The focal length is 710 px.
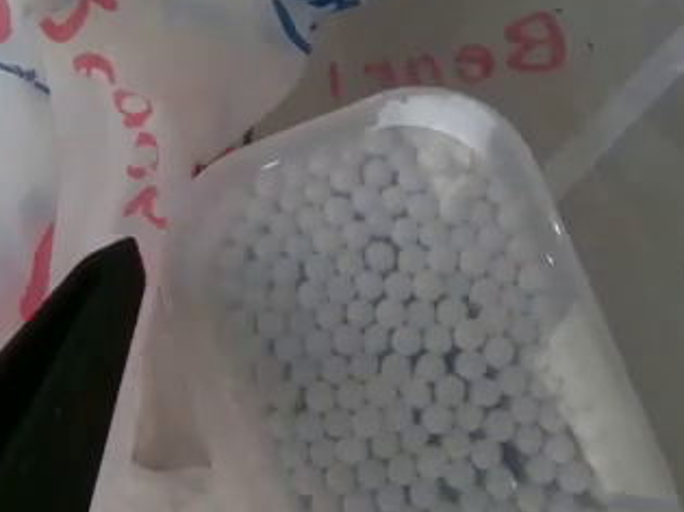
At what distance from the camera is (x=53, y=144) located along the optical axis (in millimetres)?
131

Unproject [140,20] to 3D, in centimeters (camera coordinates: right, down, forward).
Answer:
(-4.1, -4.7, 14.3)

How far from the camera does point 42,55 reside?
0.13m

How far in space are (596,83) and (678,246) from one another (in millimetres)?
46

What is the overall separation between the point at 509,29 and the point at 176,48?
3.39 inches

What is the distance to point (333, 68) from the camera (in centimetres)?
18.5

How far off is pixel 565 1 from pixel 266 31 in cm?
8.1

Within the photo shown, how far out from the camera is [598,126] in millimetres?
174

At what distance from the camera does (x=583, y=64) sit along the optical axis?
180 millimetres

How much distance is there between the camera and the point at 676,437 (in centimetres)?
15.6

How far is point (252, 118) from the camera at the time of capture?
0.17 m

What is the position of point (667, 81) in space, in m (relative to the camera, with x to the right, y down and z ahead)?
(0.080, -0.043, 0.172)

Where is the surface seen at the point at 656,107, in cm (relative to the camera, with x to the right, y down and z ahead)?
(7.7, -3.7, 17.1)

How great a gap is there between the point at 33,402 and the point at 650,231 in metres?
0.14

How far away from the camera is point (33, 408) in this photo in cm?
8.1

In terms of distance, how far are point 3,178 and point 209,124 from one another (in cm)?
5.4

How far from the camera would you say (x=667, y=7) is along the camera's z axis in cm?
17.6
